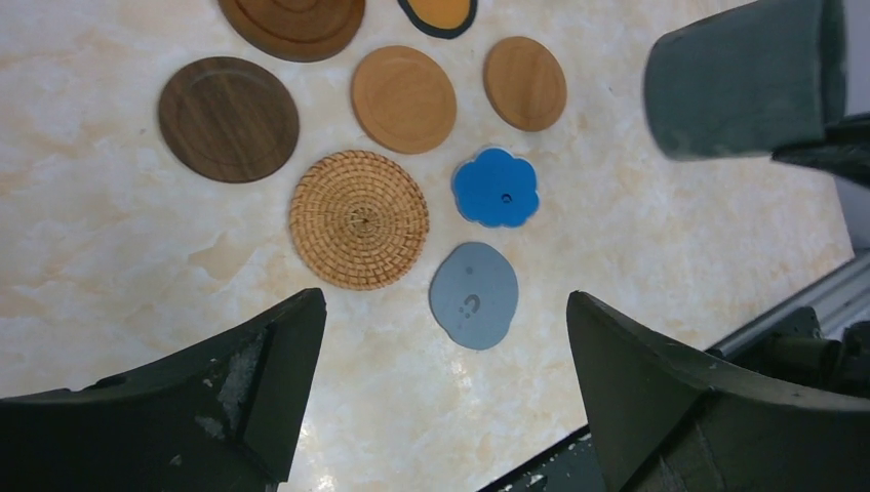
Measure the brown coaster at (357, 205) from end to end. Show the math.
Real span ≈ 10.5 cm
Opposite edges: (293, 197), (423, 243)
Apparent span = √((423 - 293)² + (243 - 197)²) = 138 px
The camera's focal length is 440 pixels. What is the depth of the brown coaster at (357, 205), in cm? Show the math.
Distance from the camera = focal length × real span / apparent span = 440 × 10.5 / 138 = 33.5 cm
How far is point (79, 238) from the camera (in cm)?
27.1
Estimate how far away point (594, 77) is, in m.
0.456
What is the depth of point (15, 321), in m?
0.256
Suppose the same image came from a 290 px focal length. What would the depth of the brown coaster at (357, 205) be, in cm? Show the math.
Distance from the camera = focal length × real span / apparent span = 290 × 10.5 / 138 = 22.1 cm
